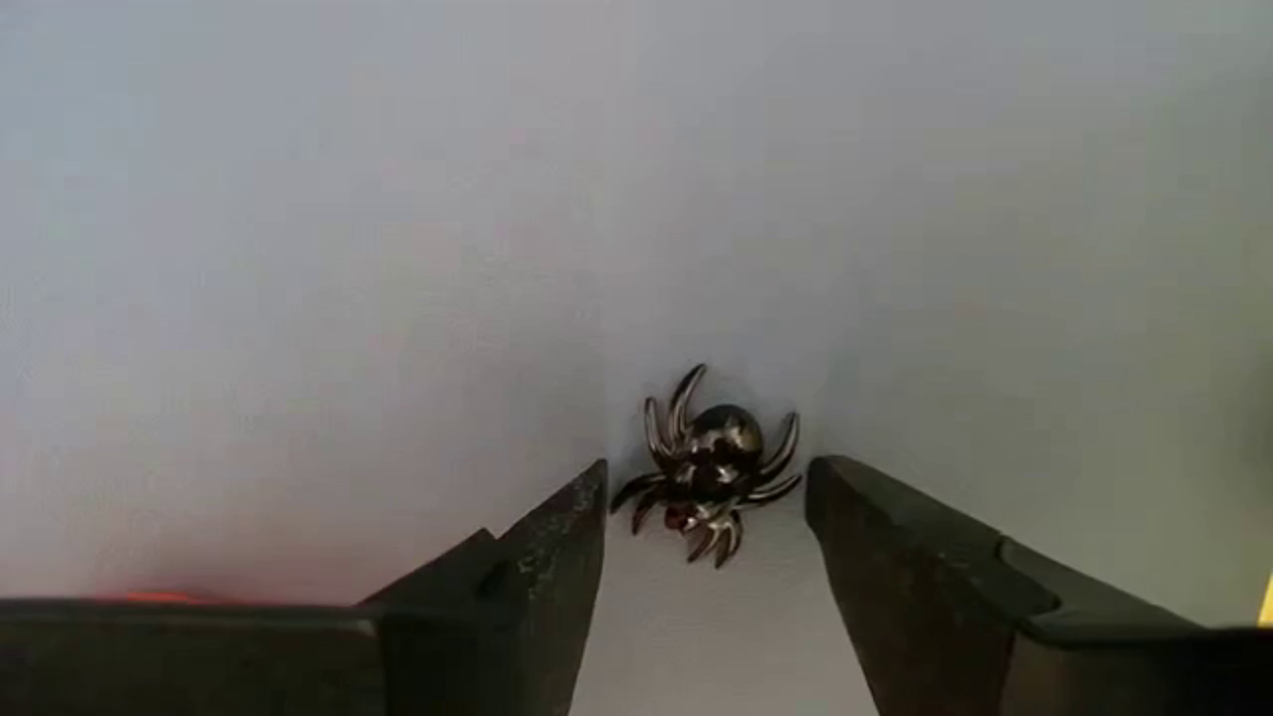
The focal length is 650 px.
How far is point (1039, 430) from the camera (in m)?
0.11
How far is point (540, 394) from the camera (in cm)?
10.6
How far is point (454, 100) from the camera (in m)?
0.10
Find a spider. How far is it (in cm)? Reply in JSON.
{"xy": [713, 476], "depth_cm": 10.8}
